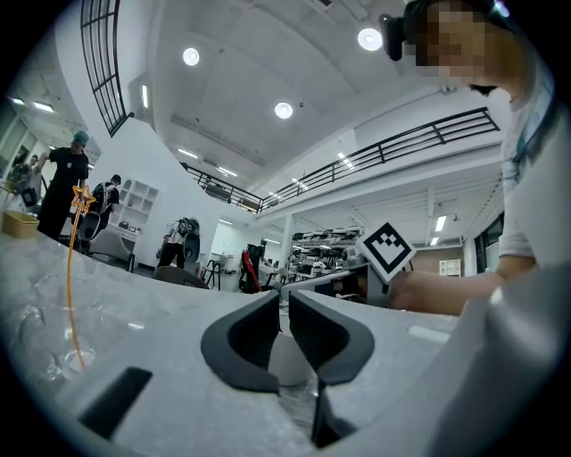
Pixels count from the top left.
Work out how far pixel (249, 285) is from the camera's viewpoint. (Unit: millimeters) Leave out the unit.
2248

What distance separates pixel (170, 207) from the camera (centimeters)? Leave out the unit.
268.9

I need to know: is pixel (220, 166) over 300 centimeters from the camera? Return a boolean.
True

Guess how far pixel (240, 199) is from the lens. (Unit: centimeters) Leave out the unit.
567.3

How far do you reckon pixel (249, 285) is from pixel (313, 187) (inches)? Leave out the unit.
126.7

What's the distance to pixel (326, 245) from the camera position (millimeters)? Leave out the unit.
2776

